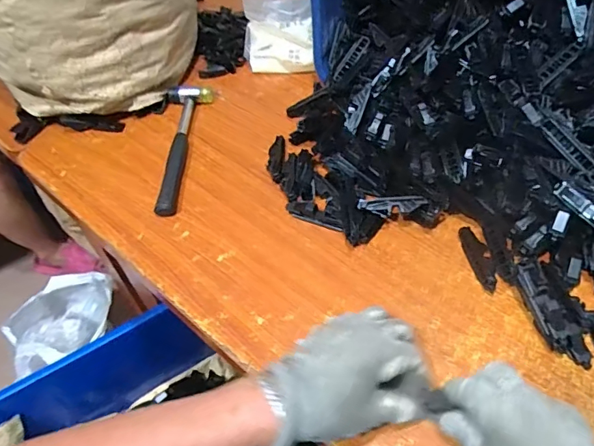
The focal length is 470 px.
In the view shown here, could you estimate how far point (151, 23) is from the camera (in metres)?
0.64

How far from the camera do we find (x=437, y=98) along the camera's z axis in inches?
21.42

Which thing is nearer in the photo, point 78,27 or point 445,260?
point 445,260

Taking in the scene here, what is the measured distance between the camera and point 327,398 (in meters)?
0.33

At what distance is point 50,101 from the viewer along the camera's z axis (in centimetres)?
66.1

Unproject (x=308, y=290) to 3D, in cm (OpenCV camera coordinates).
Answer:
(1.3, 6.8, 48.4)

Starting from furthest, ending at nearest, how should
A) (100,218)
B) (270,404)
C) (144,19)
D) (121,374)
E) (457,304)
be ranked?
(121,374) → (144,19) → (100,218) → (457,304) → (270,404)

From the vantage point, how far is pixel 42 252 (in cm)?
126.3

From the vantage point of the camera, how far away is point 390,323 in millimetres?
389

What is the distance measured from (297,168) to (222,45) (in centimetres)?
33.2

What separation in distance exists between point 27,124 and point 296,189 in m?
0.40

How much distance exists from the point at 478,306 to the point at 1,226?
1.05 meters

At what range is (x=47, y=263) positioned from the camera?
50.74 inches

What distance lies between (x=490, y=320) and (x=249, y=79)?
51.3 cm

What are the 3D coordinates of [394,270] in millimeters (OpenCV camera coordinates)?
(104, 50, 490)

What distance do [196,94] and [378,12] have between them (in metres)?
0.28

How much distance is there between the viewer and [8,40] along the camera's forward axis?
60.4 centimetres

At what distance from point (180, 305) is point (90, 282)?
0.63 m

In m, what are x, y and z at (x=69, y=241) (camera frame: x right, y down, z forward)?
(-0.560, 0.046, 1.245)

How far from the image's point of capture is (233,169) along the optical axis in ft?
2.02

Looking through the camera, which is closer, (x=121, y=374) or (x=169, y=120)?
(x=169, y=120)

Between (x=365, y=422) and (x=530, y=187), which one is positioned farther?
(x=530, y=187)

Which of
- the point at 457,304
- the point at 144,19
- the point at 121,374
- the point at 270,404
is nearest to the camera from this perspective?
the point at 270,404
